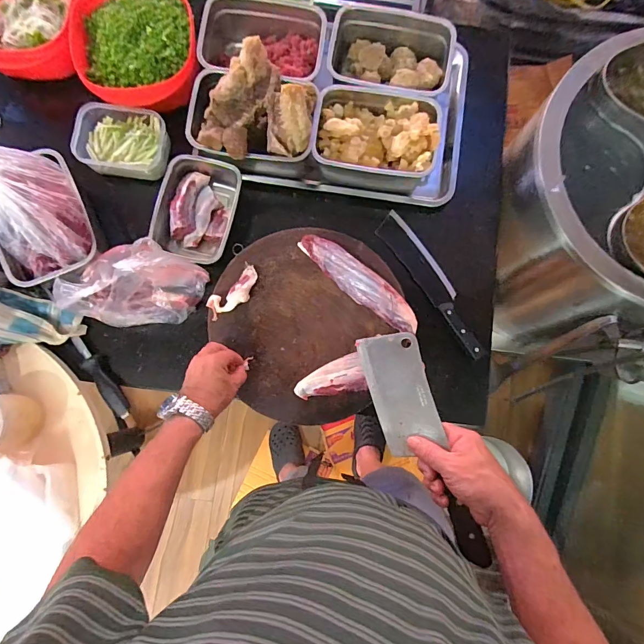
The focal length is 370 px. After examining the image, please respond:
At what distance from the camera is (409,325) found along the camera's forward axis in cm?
60.5

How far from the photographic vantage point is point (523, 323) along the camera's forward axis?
96.2cm

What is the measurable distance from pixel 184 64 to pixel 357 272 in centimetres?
46.3

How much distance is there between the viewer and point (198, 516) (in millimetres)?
1194

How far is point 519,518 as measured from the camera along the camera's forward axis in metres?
0.363

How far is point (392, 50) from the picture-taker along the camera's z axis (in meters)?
0.710

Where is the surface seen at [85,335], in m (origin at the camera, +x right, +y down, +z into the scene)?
(-0.412, 0.025, 0.643)

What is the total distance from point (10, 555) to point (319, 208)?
751 millimetres

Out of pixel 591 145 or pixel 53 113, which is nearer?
pixel 591 145

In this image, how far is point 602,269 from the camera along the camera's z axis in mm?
612

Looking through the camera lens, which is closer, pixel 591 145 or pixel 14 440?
pixel 14 440

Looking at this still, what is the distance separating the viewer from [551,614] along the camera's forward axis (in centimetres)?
33.1

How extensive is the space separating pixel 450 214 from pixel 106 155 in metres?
0.624

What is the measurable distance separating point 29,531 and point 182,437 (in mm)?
319

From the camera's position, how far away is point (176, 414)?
0.478 metres

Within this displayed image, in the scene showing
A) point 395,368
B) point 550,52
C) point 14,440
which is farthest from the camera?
point 550,52

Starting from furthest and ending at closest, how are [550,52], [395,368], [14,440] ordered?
[550,52] > [14,440] > [395,368]

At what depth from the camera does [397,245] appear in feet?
2.280

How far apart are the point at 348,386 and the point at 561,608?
0.351 metres

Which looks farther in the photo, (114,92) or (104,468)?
(114,92)

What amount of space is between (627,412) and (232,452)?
1.327 metres

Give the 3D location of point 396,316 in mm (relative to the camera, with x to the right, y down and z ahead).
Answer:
(121, -7, 607)

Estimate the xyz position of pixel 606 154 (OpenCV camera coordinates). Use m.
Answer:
(0.481, -0.281, 0.648)
